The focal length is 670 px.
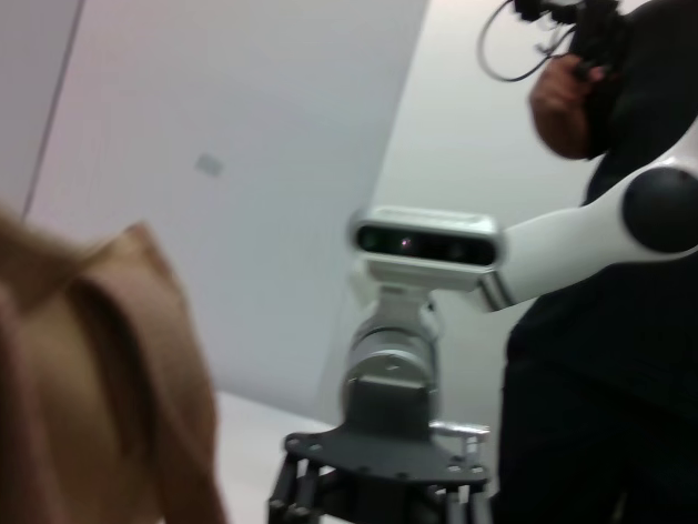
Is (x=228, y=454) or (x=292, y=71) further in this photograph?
(x=292, y=71)

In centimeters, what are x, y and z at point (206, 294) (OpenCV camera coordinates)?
(-19.5, 4.5, 92.7)

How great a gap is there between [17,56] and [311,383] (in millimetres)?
542

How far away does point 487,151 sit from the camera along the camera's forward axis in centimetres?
174.5

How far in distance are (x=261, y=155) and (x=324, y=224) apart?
0.125 meters

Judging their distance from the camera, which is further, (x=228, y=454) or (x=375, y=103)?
(x=375, y=103)

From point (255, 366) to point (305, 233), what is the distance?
19.7 cm

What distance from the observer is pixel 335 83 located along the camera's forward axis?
0.899m

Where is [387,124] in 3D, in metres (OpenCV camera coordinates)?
(0.052, -0.184, 0.907)

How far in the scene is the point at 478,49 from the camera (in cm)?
172.1

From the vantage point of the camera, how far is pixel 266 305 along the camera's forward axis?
36.31 inches

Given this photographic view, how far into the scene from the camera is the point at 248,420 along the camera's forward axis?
827 mm

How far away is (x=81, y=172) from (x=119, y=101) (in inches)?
4.19

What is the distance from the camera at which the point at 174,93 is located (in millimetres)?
894

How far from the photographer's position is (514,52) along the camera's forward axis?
1724mm

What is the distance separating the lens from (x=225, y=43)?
35.04 inches

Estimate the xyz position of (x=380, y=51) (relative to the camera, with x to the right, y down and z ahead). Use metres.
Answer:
(0.041, -0.278, 0.898)

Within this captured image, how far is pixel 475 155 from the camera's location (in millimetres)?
1745

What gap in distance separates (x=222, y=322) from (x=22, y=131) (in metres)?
0.346

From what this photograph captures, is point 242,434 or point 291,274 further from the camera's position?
point 291,274

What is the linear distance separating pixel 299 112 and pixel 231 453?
447mm
